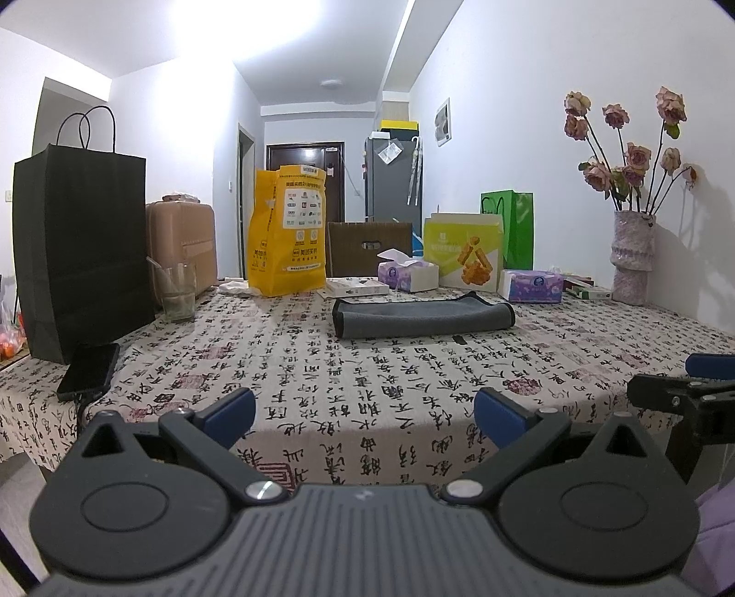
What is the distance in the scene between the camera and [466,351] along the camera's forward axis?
1.459 ft

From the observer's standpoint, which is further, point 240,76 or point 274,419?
point 240,76

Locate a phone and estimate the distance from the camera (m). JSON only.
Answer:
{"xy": [90, 372], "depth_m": 0.321}

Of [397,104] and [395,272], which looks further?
[397,104]

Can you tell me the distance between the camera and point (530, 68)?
111.4cm

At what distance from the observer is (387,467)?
28.1 centimetres

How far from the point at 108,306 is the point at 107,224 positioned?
0.136 m

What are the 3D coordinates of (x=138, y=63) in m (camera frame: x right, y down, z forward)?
(-2.235, -2.399, 2.151)

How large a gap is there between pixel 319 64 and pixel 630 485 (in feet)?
13.229

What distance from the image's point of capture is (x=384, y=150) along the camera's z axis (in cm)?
320.7

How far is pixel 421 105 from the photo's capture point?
9.848ft

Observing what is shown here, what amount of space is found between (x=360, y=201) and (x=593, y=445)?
5027 mm

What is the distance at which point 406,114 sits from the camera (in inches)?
142.94

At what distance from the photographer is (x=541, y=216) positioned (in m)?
1.278

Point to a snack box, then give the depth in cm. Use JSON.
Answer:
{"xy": [462, 257], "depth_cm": 84.0}

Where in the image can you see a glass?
[174,292]

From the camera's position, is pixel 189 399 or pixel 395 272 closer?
pixel 189 399

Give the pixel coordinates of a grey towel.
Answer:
(421, 314)

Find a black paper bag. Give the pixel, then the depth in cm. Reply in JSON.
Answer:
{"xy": [79, 247], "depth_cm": 37.0}

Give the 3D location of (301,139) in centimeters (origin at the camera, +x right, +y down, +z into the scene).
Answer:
(-95.7, -247.6, 460.0)

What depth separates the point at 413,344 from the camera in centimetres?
47.7

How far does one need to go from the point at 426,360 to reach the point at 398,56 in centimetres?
329.4

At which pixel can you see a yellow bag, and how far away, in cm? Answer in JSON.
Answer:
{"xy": [286, 236], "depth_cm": 75.0}
